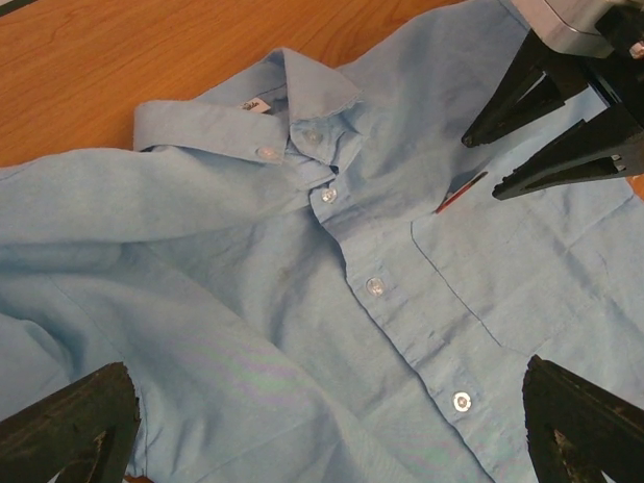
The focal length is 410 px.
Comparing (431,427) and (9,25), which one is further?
(9,25)

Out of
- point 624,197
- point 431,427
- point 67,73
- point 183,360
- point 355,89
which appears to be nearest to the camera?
point 183,360

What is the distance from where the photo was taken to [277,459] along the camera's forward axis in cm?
21.5

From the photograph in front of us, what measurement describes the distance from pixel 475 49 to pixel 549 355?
8.77 inches

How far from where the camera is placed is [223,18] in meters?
0.341

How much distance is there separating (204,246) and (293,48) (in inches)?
7.39

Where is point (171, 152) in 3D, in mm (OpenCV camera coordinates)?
(-84, -50, 228)

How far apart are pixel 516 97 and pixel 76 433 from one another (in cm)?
25.4

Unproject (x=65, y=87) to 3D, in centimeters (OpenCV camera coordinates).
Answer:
(-18.9, -11.3, 29.6)

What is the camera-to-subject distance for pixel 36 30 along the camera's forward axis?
0.310 metres

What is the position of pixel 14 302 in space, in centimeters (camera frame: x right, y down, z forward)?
(-16.1, 3.2, 21.0)

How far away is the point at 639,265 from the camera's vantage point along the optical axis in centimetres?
30.2

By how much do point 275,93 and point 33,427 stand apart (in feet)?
0.935

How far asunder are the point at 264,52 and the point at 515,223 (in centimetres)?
24.1

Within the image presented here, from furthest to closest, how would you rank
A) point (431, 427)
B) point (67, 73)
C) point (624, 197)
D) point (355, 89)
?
1. point (624, 197)
2. point (67, 73)
3. point (355, 89)
4. point (431, 427)

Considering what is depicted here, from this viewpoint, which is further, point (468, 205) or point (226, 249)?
point (468, 205)

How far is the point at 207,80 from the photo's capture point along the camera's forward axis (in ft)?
1.034

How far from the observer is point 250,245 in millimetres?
271

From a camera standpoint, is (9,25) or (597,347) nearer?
(597,347)

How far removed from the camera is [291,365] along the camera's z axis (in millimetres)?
213

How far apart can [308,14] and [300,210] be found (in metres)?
0.194

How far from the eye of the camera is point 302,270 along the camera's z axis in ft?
0.883

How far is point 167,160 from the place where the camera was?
225 mm
